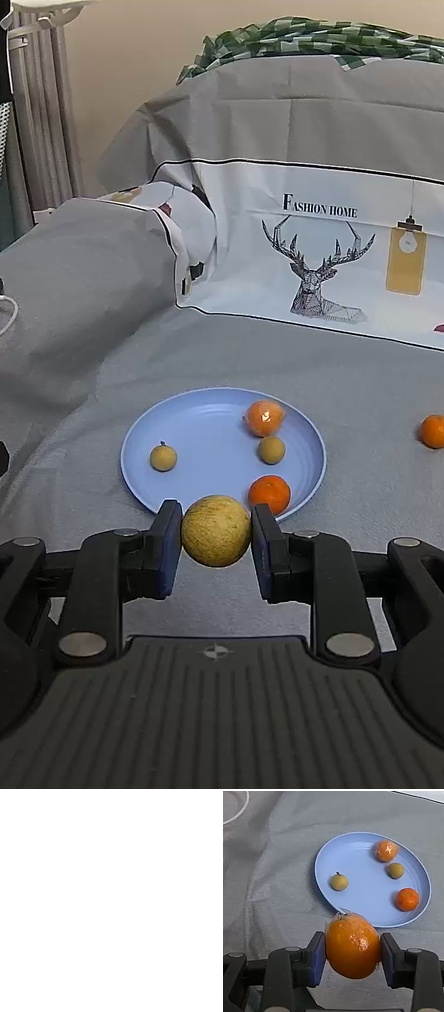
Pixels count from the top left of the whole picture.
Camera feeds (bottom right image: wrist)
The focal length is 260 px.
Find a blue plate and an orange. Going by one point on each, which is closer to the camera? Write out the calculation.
Blue plate: pixel (359, 859), depth: about 46.2 cm
Orange: pixel (352, 945), depth: about 13.1 cm
Comparison: 13.1 < 46.2
Closer to the camera: orange
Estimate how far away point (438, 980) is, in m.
0.08
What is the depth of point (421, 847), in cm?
53.2
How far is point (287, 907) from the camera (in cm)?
37.3
